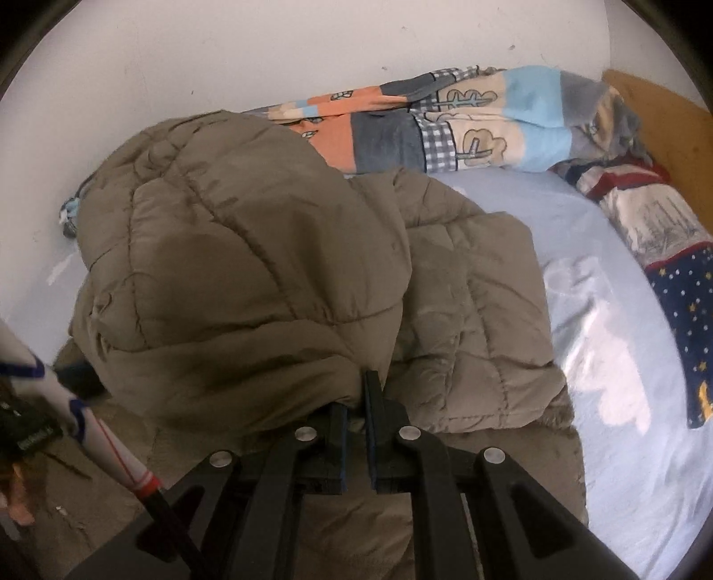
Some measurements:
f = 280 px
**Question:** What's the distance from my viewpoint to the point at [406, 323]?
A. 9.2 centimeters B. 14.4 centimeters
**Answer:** B

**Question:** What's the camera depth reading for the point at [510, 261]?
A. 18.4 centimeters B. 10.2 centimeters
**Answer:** A

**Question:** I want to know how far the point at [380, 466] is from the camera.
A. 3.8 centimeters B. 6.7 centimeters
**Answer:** B

